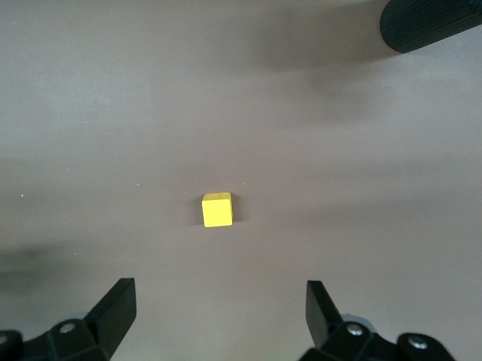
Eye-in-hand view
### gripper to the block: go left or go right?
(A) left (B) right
A

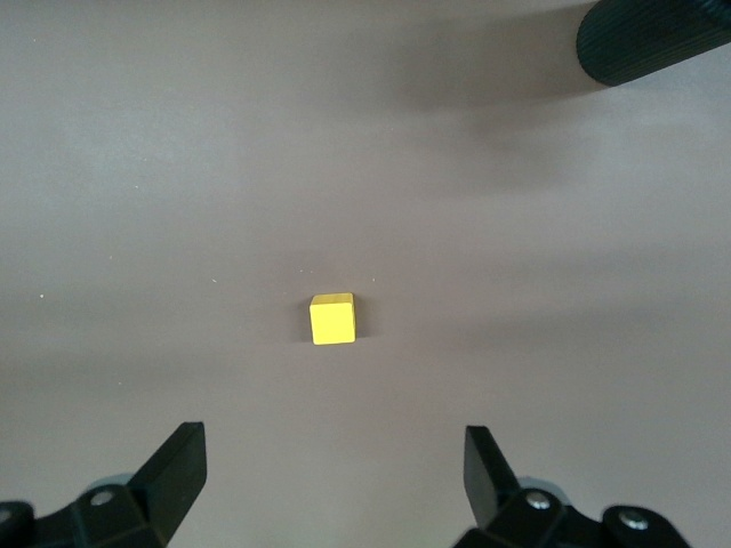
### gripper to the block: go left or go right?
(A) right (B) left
B

